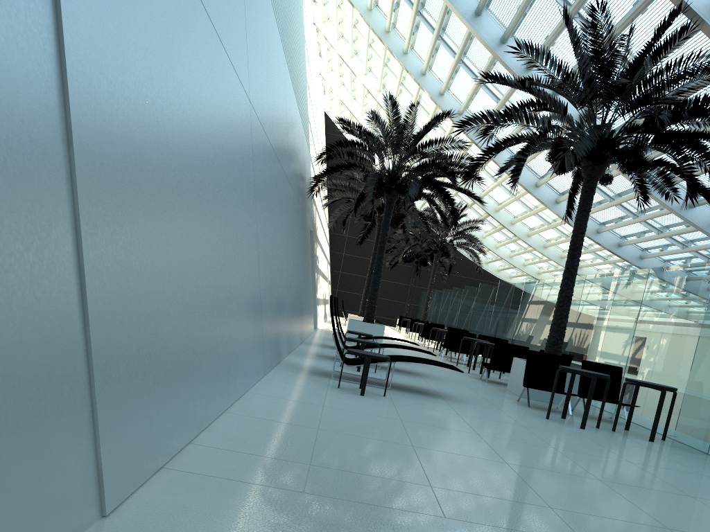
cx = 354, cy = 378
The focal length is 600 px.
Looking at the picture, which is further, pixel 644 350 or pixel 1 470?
pixel 644 350

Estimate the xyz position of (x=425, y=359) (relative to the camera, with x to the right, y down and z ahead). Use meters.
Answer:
(1.06, -0.28, 9.09)

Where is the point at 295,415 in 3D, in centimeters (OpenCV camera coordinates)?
(-54, 34, 549)

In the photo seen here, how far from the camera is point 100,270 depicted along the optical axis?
2.63 m

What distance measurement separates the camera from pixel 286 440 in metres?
4.52

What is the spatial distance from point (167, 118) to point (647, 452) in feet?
20.8

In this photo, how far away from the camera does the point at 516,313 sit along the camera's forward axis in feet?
60.1

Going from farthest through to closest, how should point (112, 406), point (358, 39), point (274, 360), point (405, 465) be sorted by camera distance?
point (358, 39), point (274, 360), point (405, 465), point (112, 406)

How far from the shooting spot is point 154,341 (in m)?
3.33

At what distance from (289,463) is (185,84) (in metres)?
2.71

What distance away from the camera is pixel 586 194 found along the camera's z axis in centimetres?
1089

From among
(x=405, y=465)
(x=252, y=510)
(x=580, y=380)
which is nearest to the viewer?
(x=252, y=510)

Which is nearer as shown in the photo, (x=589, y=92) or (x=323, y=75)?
(x=589, y=92)

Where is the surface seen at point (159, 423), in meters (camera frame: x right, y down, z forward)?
(-1.09, 0.25, 3.35)

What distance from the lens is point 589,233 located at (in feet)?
73.5

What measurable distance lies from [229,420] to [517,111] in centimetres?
866

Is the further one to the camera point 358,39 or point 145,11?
point 358,39

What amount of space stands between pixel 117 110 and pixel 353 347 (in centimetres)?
877

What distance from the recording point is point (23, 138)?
2068 mm

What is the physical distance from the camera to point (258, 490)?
3.31m

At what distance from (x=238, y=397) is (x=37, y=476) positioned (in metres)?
3.65

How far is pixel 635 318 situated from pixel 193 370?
8.96 metres

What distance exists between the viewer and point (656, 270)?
10.3 meters
